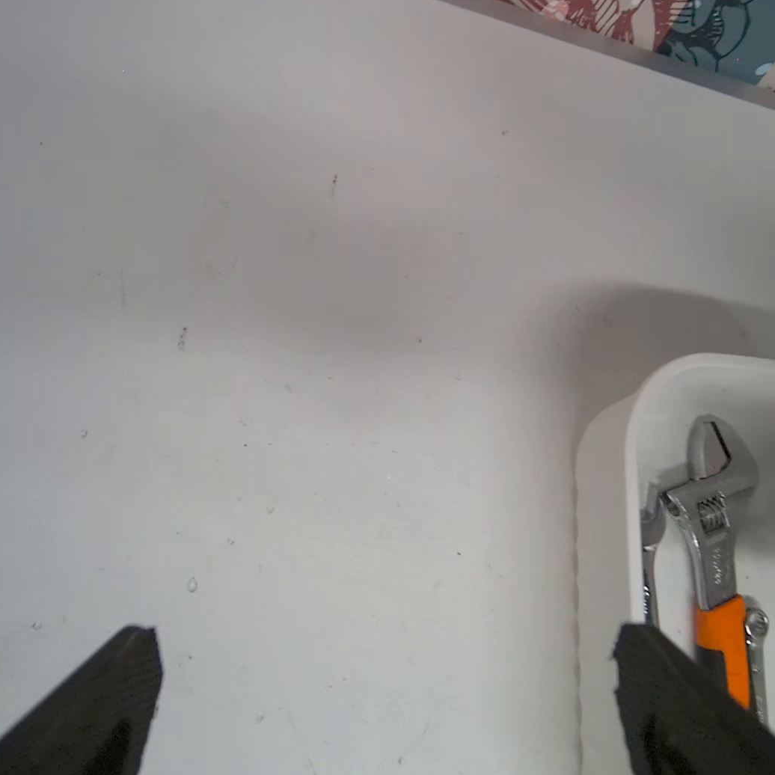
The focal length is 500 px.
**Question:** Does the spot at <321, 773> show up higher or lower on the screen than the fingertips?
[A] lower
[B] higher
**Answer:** [A]

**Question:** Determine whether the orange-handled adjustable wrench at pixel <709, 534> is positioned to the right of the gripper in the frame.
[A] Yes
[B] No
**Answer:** [A]

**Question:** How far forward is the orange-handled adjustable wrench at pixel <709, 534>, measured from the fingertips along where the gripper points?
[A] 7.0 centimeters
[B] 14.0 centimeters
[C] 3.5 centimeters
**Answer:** [B]

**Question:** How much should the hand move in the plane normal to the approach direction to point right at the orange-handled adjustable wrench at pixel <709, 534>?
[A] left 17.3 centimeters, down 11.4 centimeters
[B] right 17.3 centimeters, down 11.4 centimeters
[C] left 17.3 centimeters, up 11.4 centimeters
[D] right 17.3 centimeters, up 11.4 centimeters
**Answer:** [B]

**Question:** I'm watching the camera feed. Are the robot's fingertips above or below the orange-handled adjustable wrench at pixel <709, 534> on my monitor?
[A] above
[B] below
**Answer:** [B]

